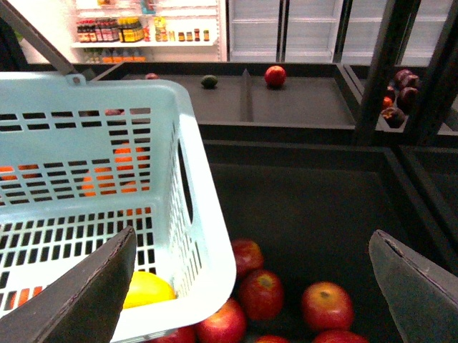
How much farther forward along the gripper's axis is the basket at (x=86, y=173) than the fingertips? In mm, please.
282 mm
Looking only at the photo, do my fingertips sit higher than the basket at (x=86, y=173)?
no
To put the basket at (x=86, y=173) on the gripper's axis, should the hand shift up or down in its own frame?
down
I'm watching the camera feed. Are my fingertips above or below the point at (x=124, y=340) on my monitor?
above
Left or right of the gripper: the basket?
left
